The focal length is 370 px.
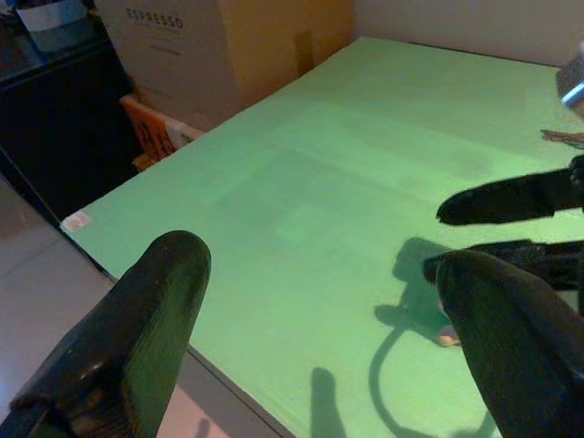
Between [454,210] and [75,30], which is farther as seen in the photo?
[75,30]

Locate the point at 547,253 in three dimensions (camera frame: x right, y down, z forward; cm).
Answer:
(12.5, 1.7, 18.5)

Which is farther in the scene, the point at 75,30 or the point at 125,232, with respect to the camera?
the point at 75,30

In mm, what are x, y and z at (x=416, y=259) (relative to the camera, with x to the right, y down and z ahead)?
(95, 32, 297)

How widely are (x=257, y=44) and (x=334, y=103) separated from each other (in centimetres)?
14.4

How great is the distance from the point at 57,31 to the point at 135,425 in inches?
39.92

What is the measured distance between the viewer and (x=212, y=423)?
28.60 inches

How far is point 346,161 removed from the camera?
1.335 ft

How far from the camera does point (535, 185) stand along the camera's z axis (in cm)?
20.3

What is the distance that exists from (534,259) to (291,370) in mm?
156

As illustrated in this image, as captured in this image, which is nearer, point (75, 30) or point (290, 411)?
point (290, 411)

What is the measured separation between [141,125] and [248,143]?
17.84 inches

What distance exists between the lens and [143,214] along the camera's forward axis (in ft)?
1.221

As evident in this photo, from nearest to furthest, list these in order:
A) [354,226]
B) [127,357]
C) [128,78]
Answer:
[127,357], [354,226], [128,78]

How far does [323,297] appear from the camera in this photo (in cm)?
27.9

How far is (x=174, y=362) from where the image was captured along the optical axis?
3.10 inches

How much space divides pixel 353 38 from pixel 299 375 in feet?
2.177

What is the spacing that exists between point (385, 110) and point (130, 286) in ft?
1.516

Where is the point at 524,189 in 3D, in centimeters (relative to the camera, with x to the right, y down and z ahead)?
(12.7, -1.7, 20.7)

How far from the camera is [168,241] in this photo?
0.298 ft

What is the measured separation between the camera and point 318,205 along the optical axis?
357mm

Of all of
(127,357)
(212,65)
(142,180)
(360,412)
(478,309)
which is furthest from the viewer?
(212,65)

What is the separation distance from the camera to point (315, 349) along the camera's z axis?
0.823ft
